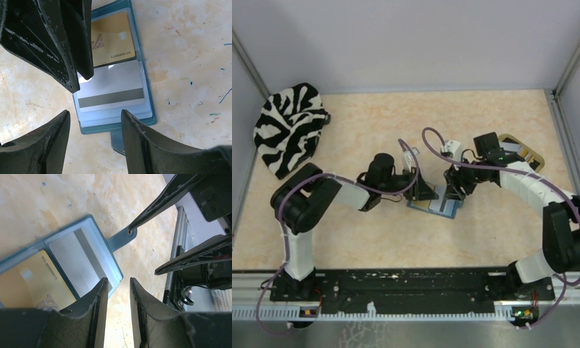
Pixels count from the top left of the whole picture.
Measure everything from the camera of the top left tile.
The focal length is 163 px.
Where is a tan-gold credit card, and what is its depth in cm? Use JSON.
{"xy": [114, 40], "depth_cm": 21.2}
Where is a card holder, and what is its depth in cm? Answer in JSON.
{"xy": [149, 98], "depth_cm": 20.4}
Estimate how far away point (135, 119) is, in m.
0.118
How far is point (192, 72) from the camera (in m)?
0.190
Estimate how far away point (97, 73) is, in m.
0.220
